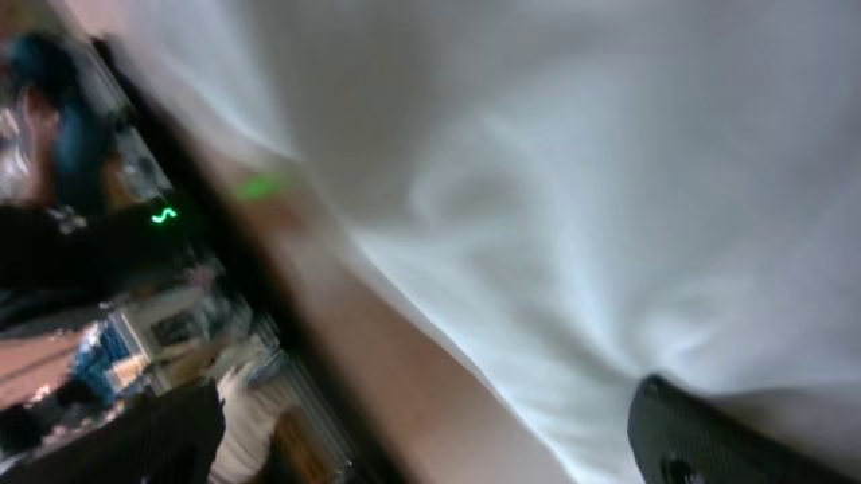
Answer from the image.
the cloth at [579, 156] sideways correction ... Right 4.3 cm
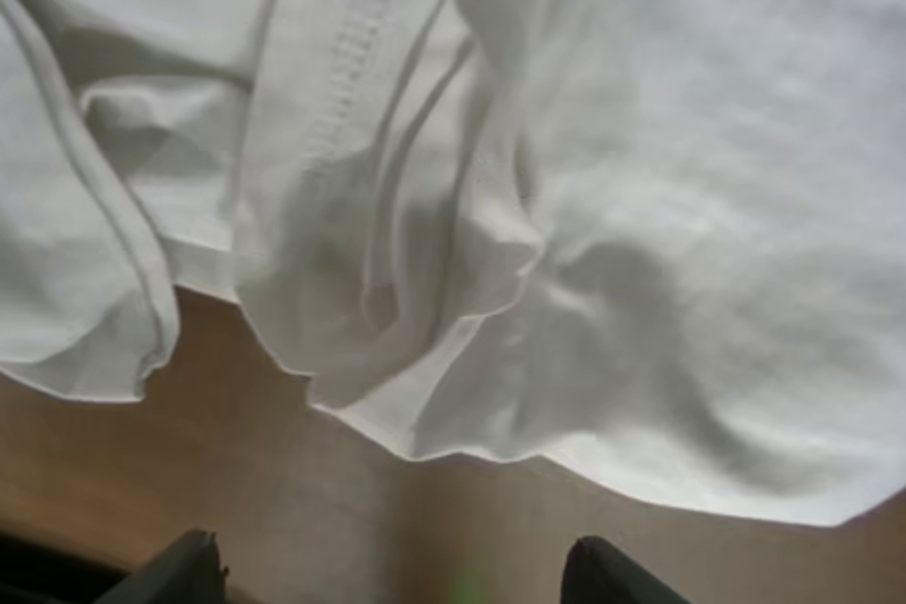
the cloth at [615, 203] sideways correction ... Right 4.8 cm
